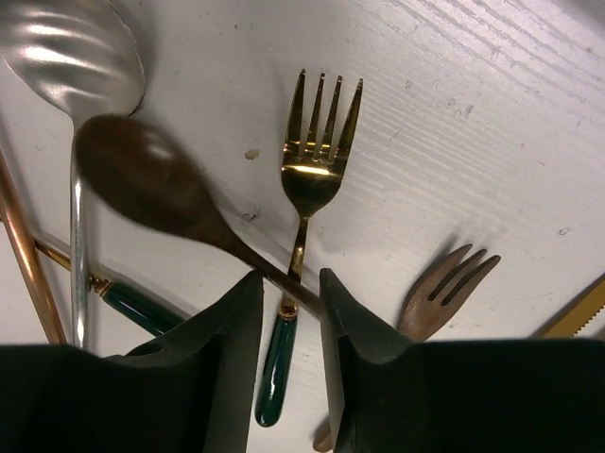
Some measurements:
Depth comparison between the gold knife at [576, 316] and the silver spoon at [76, 57]: which is farther?
the gold knife

What's the distance to the gold fork at [314, 160] from the camera position?
roughly 135 mm

ok so the brown fork at [444, 283] and the dark copper spoon at [142, 179], which one is further away from the camera in this shot
the brown fork

Along the viewing direction, how far away is the spot at [503, 129]?
roughly 131 mm

What is the distance between the camera and the spot at [257, 90]?
roughly 128 mm

